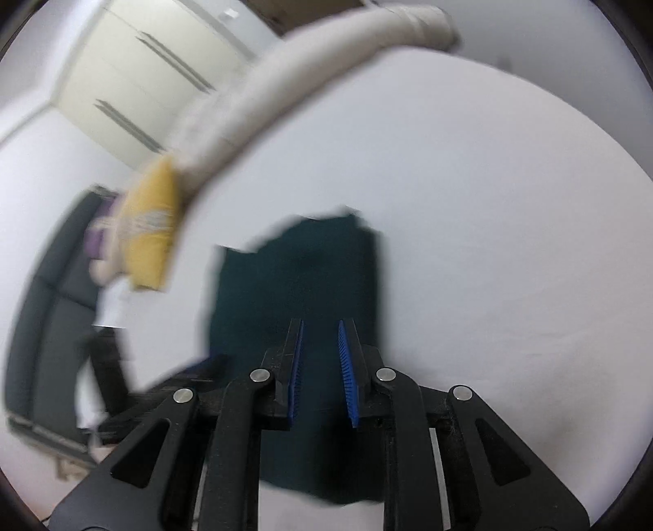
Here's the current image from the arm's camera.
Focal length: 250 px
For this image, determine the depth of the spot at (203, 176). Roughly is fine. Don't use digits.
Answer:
Six hundred thirty millimetres.
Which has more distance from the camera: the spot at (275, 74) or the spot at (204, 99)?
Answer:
The spot at (204, 99).
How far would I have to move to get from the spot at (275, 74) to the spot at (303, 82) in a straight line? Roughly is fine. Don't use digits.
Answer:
Sixty-five millimetres.
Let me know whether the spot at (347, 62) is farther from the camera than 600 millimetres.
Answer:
No.
